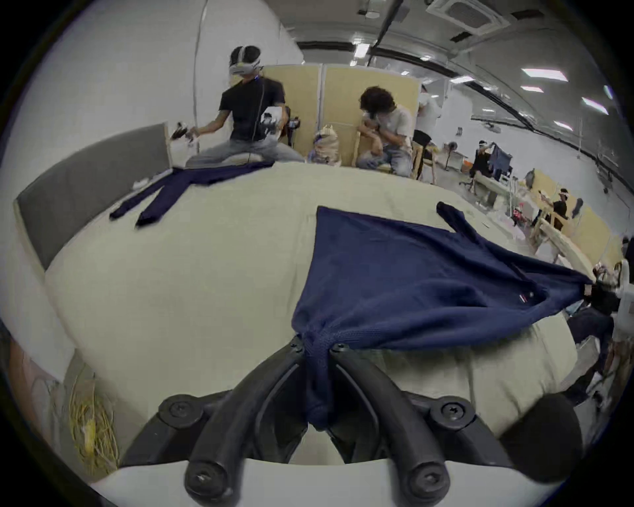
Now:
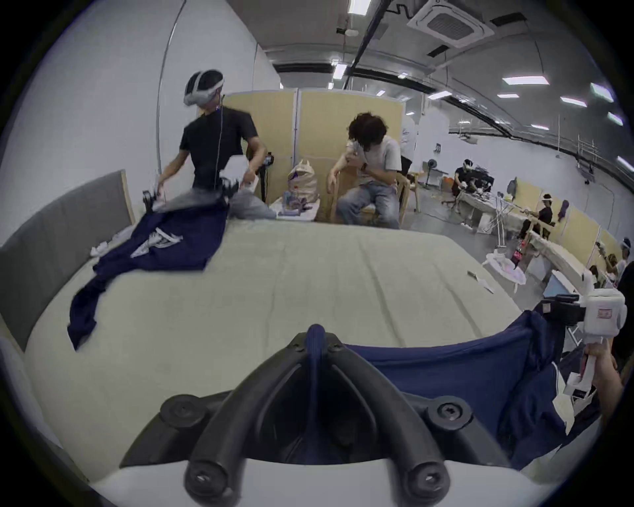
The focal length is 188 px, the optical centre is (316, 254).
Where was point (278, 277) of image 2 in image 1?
[311, 185]
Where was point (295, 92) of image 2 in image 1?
[320, 67]
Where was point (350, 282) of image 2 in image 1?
[365, 192]
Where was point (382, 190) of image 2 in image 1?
[397, 153]
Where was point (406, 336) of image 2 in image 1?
[407, 219]
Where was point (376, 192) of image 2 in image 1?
[392, 154]
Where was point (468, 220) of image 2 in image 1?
[483, 201]
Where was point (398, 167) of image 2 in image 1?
[411, 134]
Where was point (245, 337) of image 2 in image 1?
[288, 206]
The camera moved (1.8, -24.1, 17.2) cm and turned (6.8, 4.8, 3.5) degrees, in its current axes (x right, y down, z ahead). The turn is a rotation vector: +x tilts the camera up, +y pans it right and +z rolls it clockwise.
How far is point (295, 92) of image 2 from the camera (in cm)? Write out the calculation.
In image 1: (320, 67)
Lens distortion: too large to triangulate
Estimated depth ≈ 130.5 cm
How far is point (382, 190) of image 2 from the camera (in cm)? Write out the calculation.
In image 1: (397, 153)
Lens distortion: too large to triangulate
Estimated depth ≈ 130.9 cm
